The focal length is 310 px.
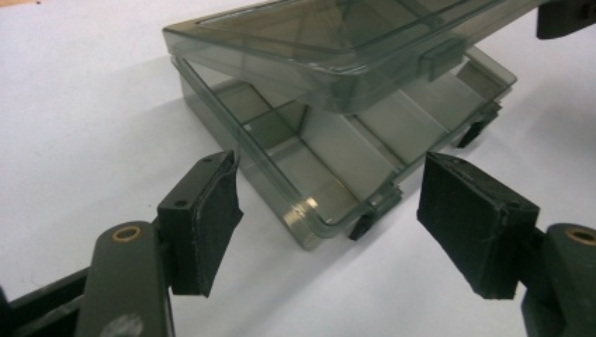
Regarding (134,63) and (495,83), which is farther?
(495,83)

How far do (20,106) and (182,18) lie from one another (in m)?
0.127

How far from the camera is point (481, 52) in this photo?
0.762 feet

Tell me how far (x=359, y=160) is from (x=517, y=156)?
6.13 inches

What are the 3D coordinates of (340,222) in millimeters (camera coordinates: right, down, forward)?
(18, 23, 128)

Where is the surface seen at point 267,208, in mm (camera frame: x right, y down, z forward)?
(-17, 22, 170)

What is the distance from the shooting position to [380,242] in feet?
0.569

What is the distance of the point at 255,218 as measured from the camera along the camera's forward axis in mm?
166

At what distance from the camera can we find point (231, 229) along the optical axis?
10.0cm

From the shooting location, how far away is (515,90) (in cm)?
28.5

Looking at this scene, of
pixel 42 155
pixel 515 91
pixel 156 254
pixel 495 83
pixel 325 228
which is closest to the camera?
pixel 156 254

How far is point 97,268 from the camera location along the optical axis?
59 mm

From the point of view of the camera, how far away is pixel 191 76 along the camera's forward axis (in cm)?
15.9

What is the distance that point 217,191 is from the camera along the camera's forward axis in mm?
85

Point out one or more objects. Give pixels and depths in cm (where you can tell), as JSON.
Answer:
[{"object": "lifted lid", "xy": [338, 42]}, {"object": "box", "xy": [316, 169], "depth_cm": 19.0}]

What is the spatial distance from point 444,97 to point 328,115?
0.333ft

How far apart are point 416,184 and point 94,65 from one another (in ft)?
0.739

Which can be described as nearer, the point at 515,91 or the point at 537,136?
the point at 537,136
